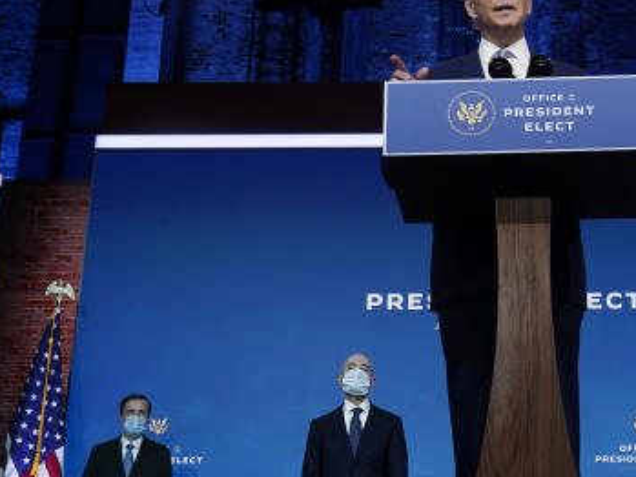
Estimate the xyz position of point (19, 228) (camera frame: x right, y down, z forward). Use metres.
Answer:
(-2.20, -0.09, 9.53)

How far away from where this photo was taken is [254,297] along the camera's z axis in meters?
8.61

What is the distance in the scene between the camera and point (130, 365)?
341 inches

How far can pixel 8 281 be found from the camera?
945 cm

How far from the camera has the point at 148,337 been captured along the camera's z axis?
8.69 m

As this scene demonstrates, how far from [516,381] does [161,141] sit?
675 cm

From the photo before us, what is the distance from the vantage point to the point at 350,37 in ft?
39.0

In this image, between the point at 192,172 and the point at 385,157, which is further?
the point at 192,172

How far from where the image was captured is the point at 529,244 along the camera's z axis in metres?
2.51

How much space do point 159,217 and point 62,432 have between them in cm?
172

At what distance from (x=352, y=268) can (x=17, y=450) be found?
2.41m

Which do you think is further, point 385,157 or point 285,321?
point 285,321

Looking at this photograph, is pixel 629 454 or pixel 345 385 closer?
pixel 345 385

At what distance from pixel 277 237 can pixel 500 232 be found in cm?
617

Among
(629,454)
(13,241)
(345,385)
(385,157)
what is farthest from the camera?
(13,241)

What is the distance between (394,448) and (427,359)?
250 centimetres

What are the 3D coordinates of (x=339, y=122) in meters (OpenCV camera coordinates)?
(0.16, -0.83, 8.76)

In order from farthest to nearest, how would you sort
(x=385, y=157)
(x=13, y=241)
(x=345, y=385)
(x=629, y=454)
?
1. (x=13, y=241)
2. (x=629, y=454)
3. (x=345, y=385)
4. (x=385, y=157)

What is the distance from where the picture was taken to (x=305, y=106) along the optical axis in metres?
8.85

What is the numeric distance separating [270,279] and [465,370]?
5928mm

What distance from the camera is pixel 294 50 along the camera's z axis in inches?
476

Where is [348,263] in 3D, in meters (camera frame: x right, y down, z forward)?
(0.22, 0.17, 8.55)

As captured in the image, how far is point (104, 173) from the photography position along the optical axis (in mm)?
8972
